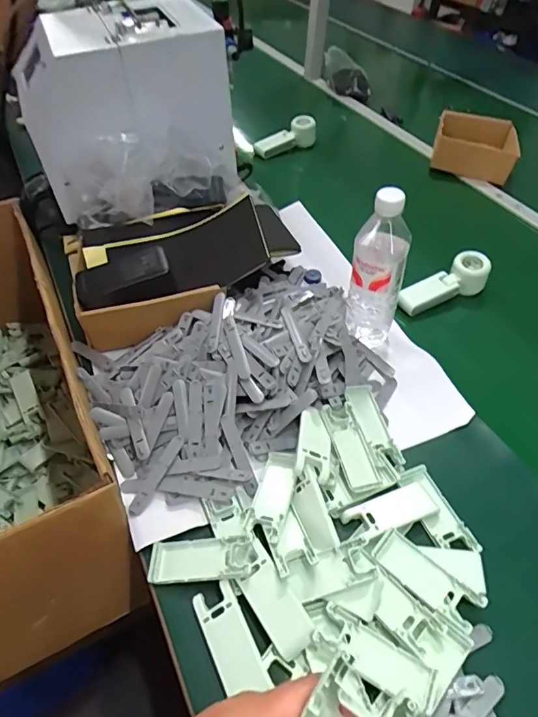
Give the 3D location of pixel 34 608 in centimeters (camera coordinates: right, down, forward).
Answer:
(-24.8, 26.5, 50.7)

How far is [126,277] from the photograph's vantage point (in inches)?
26.46

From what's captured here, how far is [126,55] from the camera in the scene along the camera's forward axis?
2.267ft

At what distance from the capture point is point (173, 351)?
59.0 centimetres

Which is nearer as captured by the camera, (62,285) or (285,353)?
(285,353)

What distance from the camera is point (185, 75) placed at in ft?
2.38

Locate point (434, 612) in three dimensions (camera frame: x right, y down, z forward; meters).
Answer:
(0.153, 0.236, 0.445)

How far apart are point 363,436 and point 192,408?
203 millimetres

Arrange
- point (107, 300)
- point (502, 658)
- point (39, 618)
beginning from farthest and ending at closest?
point (107, 300), point (39, 618), point (502, 658)

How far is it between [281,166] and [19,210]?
640 millimetres

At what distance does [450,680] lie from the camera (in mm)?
409

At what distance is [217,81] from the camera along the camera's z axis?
2.561ft

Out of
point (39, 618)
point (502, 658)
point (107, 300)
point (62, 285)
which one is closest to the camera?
point (502, 658)

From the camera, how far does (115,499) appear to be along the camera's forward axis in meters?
0.49

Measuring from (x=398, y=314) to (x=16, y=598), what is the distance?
0.63 meters

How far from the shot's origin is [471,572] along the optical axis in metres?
0.47

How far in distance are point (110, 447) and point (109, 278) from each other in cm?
24.7

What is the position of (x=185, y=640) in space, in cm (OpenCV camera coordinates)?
(-8.0, 27.1, 46.0)

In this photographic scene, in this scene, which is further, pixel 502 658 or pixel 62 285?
pixel 62 285

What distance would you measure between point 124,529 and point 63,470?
17.34 inches

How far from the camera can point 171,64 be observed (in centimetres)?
69.7

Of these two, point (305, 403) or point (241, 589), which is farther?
point (305, 403)

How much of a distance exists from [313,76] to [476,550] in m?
1.60
